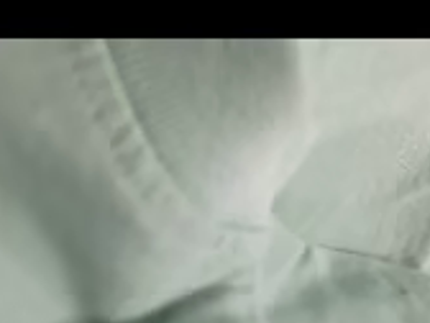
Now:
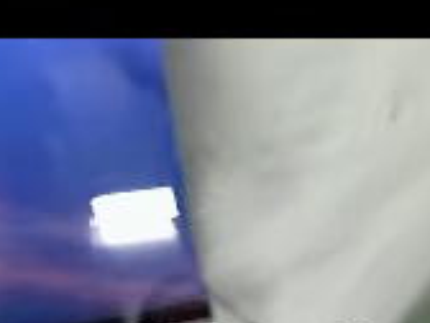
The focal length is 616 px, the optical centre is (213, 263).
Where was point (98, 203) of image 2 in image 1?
out of view
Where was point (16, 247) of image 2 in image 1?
out of view
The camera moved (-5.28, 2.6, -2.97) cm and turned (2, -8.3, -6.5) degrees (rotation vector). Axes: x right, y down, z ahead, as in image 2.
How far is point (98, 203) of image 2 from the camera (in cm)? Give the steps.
Same point in image 1: out of view, so can't triangulate
Depth by eye ≈ 20.7 cm
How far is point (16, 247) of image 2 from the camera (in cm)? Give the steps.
Same point in image 1: out of view, so can't triangulate
Depth by eye ≈ 21.0 cm
